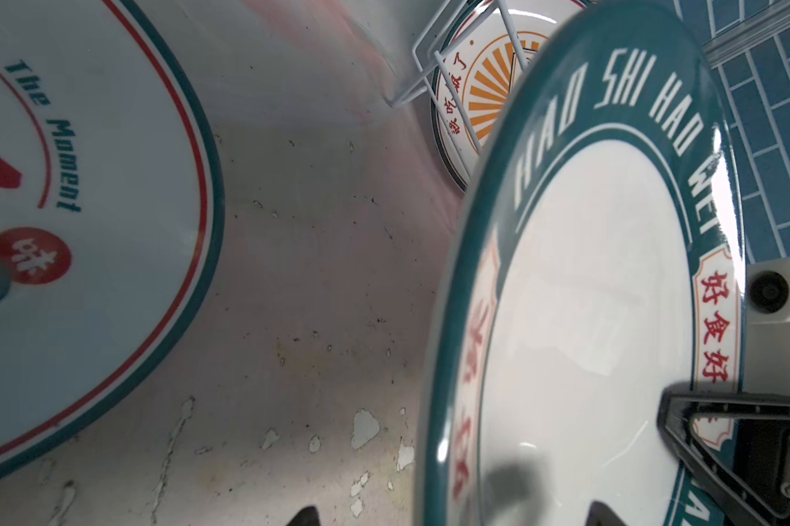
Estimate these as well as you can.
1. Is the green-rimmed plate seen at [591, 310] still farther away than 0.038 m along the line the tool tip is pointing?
yep
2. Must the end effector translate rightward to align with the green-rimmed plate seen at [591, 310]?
yep
